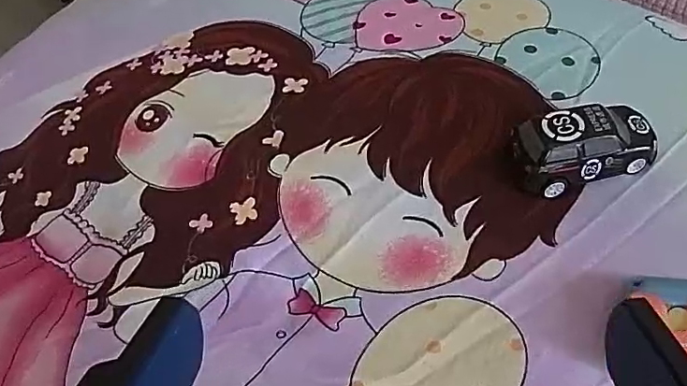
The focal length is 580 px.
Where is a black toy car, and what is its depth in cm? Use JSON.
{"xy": [584, 146], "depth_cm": 23.9}
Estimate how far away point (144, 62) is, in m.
0.325
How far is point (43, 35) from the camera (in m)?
0.366
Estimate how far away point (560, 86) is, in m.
0.295
